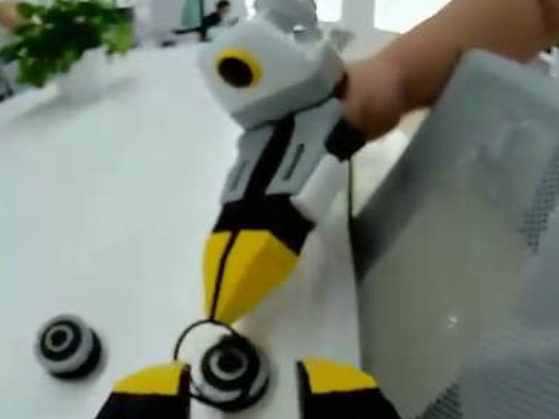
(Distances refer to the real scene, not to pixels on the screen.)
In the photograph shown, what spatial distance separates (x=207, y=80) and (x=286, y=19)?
0.061 m

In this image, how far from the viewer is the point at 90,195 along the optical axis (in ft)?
0.949

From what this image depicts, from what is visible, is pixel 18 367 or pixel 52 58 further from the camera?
pixel 52 58

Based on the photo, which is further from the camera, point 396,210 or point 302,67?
point 396,210

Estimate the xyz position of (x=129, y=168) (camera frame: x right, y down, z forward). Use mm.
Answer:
(-180, -51, 338)

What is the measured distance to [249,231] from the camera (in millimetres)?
147

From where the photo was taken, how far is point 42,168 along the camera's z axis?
338 millimetres

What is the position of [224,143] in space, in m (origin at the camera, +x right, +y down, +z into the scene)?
(-0.071, -0.088, 0.397)

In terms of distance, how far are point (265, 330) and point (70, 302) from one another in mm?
144

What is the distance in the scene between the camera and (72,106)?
58.7cm

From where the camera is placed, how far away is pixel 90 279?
20.0 cm

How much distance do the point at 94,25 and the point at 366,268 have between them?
716 millimetres

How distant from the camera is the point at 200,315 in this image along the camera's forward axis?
188mm

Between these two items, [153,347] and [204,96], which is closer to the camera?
[153,347]

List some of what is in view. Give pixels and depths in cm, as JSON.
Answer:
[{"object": "wheel", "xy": [233, 373], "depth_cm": 14.0}]

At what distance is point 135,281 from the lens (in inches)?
8.05

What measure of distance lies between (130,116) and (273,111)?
0.423 meters

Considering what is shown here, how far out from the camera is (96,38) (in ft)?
1.757
